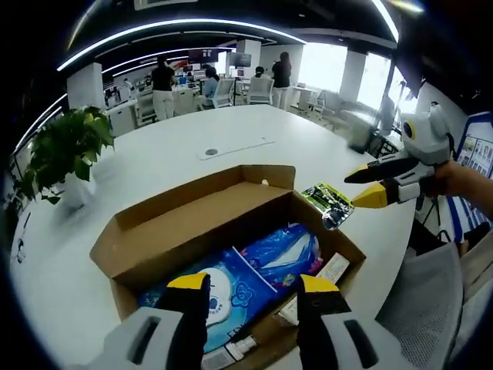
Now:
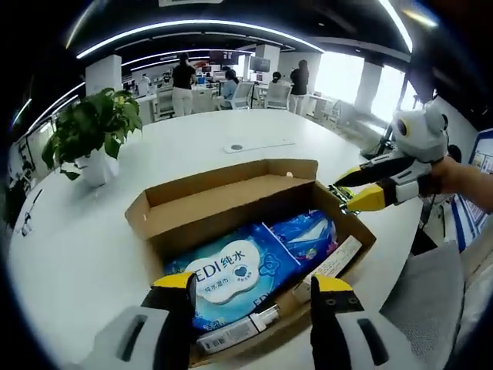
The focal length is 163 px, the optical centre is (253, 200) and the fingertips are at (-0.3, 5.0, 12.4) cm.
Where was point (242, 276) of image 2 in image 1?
[213, 309]
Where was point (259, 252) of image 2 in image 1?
[230, 280]
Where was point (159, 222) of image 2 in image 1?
[128, 254]
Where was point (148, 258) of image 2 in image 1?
[118, 296]
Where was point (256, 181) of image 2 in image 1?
[229, 193]
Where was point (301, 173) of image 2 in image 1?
[277, 182]
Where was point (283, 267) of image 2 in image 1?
[257, 297]
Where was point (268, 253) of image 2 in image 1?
[240, 282]
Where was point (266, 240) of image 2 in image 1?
[237, 267]
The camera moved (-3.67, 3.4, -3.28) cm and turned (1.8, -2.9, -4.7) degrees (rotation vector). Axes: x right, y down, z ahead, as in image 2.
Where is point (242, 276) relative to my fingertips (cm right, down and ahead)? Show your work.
In image 1: (213, 309)
Lens distortion: too large to triangulate
Depth by eye ~ 19.2 cm
Right of the camera ~ -1.4 cm
Down from the camera ~ 9.7 cm
Offset = (right, down, depth) - fingertips = (-1.4, 9.7, 19.2) - (-0.3, 5.0, 12.4) = (-1.1, 4.7, 6.8) cm
Would the fingertips close on that exact spot? no
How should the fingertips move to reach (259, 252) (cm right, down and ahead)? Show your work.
In image 1: (230, 280)
Lens distortion: too large to triangulate
Depth by eye ~ 22.1 cm
Right of the camera ~ 0.7 cm
Down from the camera ~ 7.3 cm
Offset = (right, down, depth) - fingertips = (0.7, 7.3, 22.1) - (-0.3, 5.0, 12.4) = (1.0, 2.3, 9.7) cm
Would the fingertips close on that exact spot? no
